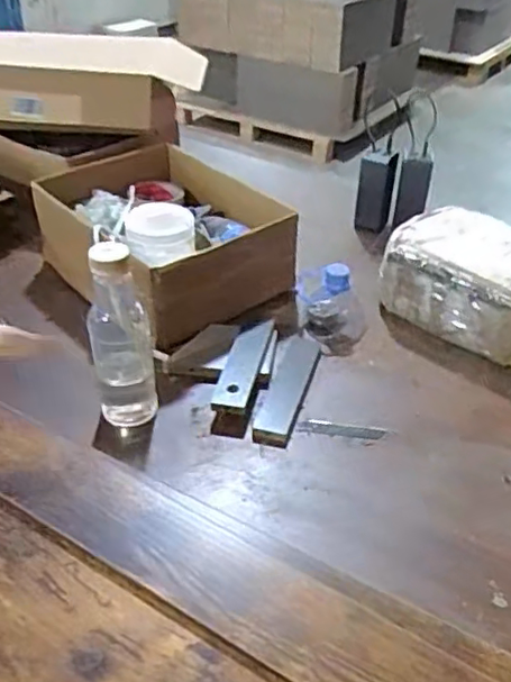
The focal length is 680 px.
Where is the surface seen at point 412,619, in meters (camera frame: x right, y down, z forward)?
(0.092, 0.163, 0.383)

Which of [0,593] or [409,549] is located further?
[409,549]

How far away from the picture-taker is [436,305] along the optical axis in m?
0.898

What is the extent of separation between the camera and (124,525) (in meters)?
0.431

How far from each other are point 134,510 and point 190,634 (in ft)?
0.315

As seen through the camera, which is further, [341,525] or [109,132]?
[109,132]

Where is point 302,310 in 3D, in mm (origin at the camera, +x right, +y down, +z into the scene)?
(66, -41, 942)

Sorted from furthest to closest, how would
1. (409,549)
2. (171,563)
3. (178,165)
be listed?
1. (178,165)
2. (409,549)
3. (171,563)

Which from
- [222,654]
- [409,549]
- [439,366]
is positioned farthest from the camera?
[439,366]

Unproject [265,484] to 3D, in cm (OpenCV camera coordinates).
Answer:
(1.1, 15.2, 71.1)

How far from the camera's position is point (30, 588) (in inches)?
15.57

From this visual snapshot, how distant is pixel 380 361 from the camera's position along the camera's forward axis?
0.892 m

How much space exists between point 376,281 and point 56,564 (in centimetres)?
66.0

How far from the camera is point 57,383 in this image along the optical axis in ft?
2.817

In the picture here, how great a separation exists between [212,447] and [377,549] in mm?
218

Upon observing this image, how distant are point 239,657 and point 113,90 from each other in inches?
36.59

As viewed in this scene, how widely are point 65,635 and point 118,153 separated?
856mm

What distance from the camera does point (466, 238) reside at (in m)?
0.950

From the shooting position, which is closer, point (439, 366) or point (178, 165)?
point (439, 366)

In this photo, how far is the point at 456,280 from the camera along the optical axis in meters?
0.869

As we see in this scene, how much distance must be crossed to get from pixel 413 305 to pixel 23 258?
0.570 meters

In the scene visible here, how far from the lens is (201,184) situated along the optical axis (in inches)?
43.05

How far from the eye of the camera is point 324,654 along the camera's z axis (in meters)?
0.361
